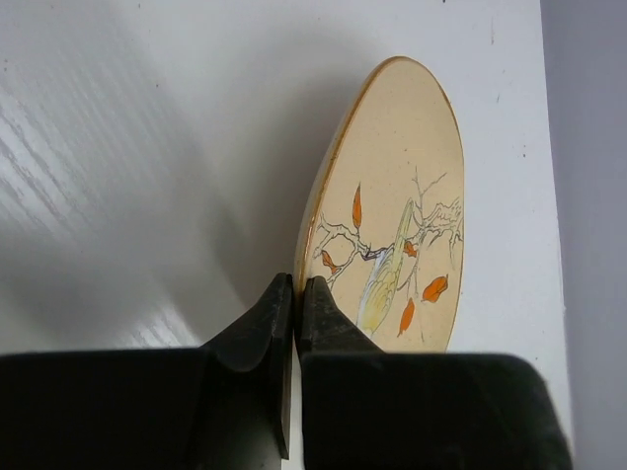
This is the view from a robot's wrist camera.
**Find the difference in distance from the camera, point (587,299) versus point (449,205). Give it in inches. Digits only.**
13.7

**Guess how far point (459,241) is from the lens. Give it in inches. Digits only.**
11.2

**How much deeper does point (37,158) sit in the image than point (378,370)? Give it in inches. Digits only.**
3.3

